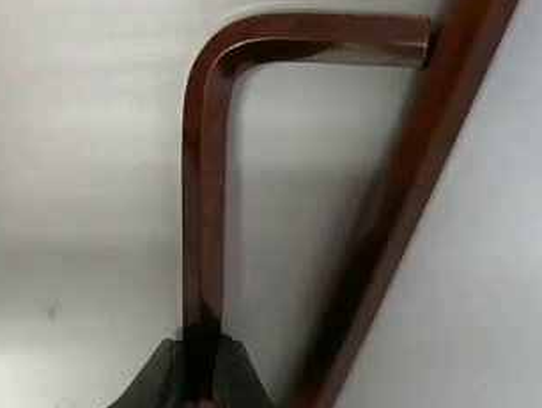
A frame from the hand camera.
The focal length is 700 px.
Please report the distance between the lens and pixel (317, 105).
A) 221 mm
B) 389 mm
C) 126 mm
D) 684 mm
C)
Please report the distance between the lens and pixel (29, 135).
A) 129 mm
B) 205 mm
A)
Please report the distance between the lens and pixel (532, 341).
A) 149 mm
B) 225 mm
A)
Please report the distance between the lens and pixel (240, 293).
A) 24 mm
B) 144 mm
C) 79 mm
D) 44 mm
B)
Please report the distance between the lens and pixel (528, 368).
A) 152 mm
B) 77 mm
A)
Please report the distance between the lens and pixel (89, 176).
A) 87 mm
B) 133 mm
B)
